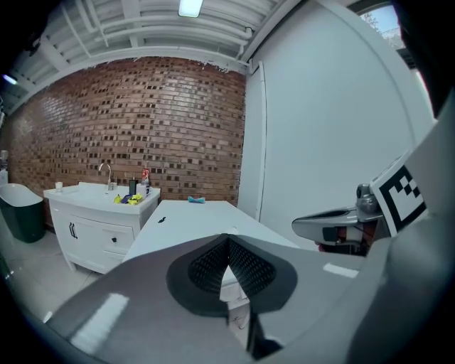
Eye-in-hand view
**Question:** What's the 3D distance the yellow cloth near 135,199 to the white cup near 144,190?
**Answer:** around 8.5 inches

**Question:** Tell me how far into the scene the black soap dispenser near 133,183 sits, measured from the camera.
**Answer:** around 30.1 inches

